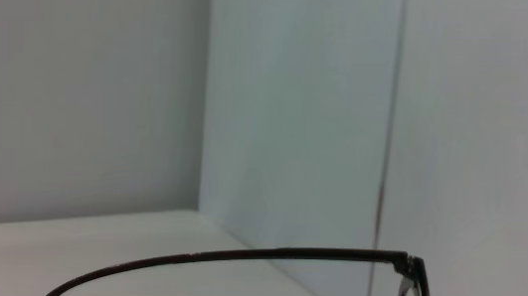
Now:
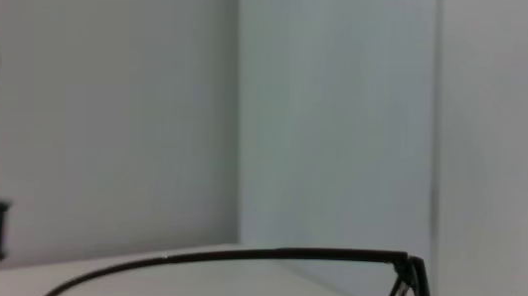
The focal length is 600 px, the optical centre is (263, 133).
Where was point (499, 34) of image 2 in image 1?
[454, 46]
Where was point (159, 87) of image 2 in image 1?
[125, 52]
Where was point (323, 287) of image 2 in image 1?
[273, 264]
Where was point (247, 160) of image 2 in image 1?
[211, 129]
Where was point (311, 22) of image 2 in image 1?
[281, 1]
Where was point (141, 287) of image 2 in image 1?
[94, 254]
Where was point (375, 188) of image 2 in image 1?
[328, 176]
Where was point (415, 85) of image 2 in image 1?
[372, 82]
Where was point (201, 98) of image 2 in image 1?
[168, 65]
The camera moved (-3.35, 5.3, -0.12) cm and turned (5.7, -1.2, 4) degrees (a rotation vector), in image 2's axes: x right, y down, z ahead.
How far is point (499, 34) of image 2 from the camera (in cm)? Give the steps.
In image 1: (454, 46)
Lens distortion: small
Corrected for the turn = (454, 46) rotated by (-5.7, 1.2, -4) degrees = (461, 92)
Disparity in y = 92 - 34 = 58 px
Pixels from centre = 92 - 133 = -41 px
Depth = (focal length × move down - pixels from centre × move ahead) / disparity = (600 × 5.3 - (-41) × (-0.12)) / 58 = (3180 - 4.92) / 58 = 3175.08 / 58 = 54.7 cm
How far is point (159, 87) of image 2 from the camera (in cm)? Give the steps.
In image 1: (125, 52)
Lens distortion: small
Corrected for the turn = (125, 52) rotated by (-5.7, 1.2, -4) degrees = (136, 122)
Disparity in y = 122 - 87 = 35 px
Pixels from centre = 122 - 133 = -11 px
Depth = (focal length × move down - pixels from centre × move ahead) / disparity = (600 × 5.3 - (-11) × (-0.12)) / 35 = (3180 - 1.32) / 35 = 3178.68 / 35 = 90.8 cm
